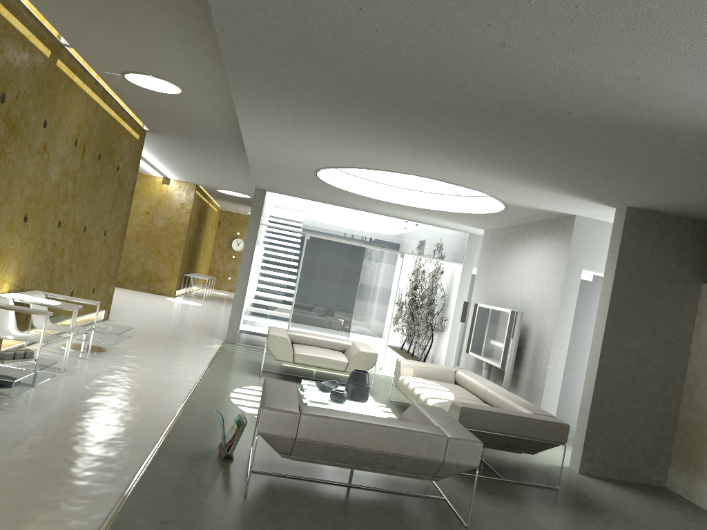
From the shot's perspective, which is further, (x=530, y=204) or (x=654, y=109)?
(x=530, y=204)

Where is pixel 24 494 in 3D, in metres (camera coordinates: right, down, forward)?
(-1.76, 1.23, 3.28)

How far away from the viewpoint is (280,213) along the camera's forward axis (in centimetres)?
1068

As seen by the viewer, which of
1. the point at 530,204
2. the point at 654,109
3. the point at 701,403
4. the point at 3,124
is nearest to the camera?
the point at 654,109

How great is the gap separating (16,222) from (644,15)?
590 cm

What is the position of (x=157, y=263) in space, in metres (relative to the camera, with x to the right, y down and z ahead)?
(-5.54, -0.05, 17.32)

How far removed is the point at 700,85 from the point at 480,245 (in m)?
8.25

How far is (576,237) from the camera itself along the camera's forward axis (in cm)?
716

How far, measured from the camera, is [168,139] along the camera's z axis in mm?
10963

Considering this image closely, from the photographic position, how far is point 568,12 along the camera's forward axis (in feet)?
8.20

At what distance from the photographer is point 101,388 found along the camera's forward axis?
5796mm

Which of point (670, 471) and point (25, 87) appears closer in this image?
point (25, 87)

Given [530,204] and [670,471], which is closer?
[670,471]

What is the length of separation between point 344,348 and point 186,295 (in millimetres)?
11465

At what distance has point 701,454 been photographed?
5.79m

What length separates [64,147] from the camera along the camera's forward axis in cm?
702

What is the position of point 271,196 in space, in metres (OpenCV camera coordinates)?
(-1.42, -1.20, 10.66)

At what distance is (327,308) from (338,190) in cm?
258

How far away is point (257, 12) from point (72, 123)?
4910 millimetres

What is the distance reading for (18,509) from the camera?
10.2 ft

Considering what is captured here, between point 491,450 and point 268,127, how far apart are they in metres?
3.95

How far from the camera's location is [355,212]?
10.8 m

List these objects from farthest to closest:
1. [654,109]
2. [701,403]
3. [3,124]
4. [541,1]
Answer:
[701,403] > [3,124] > [654,109] > [541,1]
